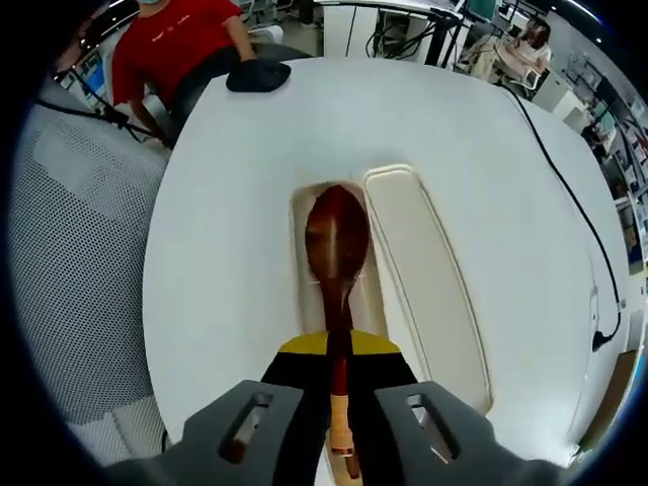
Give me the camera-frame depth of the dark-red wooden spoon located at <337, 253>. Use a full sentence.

Measured from the camera, the dark-red wooden spoon located at <337, 253> is 131 millimetres away.

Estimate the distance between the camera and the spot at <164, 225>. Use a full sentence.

Seen from the camera, the spot at <164, 225> lies at a depth of 161 millimetres.

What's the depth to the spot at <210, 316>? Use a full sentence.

From the viewpoint of this photo, the spot at <210, 316> is 135 millimetres away.

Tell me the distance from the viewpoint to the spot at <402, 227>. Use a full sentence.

Relative to the camera, the spot at <402, 227> sits at a depth of 157 millimetres.

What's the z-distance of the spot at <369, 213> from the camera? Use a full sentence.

In this image, the depth of the spot at <369, 213> is roughly 161 millimetres.

